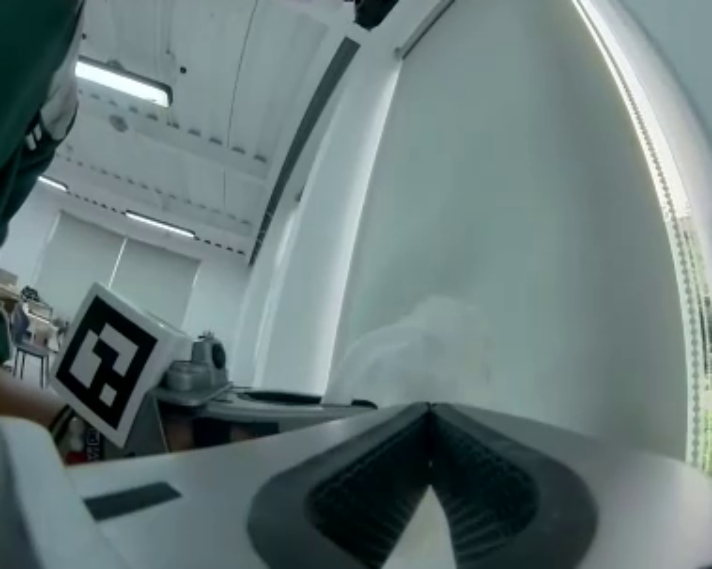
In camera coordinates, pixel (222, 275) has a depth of 556cm.
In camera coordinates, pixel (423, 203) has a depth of 55cm.
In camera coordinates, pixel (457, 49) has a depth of 60cm.
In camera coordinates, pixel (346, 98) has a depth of 96cm.
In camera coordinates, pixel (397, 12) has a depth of 90cm.
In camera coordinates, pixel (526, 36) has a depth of 35cm.
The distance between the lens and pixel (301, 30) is 133cm.
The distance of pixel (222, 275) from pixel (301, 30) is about 494cm.
